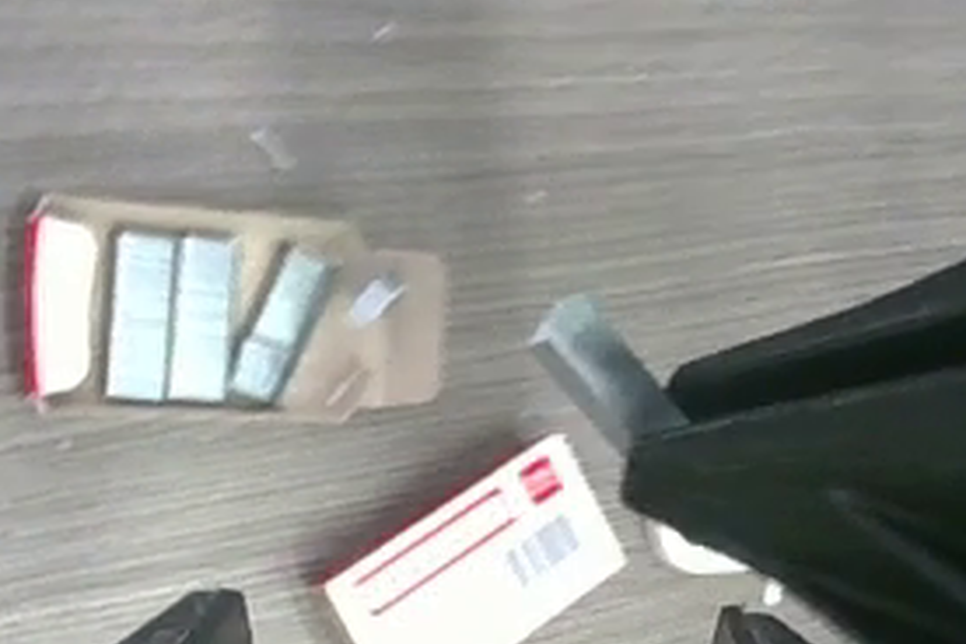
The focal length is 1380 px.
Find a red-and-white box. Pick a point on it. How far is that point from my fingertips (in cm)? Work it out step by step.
Where the fingertips would meet: at (473, 624), depth ≈ 14.9 cm
Red-and-white box: at (449, 593), depth ≈ 31.4 cm
Ahead = object depth - fingertip depth = 31.4 - 14.9 = 16.5 cm
Right of the fingertips ≈ -0.8 cm
Down from the fingertips ≈ 1.2 cm
Total distance = sqrt(ahead^2 + right^2 + down^2) = sqrt(16.5^2 + (-0.8)^2 + 1.2^2) = 16.6 cm
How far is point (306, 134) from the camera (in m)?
0.309
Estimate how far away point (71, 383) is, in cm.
27.8
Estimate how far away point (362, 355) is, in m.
0.315
